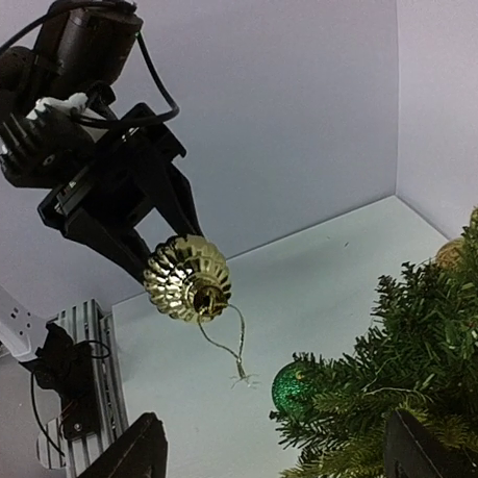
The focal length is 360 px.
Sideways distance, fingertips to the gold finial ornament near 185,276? left 37mm
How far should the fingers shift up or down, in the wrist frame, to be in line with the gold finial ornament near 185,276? up 12mm
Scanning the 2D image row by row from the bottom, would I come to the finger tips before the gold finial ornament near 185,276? yes
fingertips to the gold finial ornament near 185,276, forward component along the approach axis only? 70mm
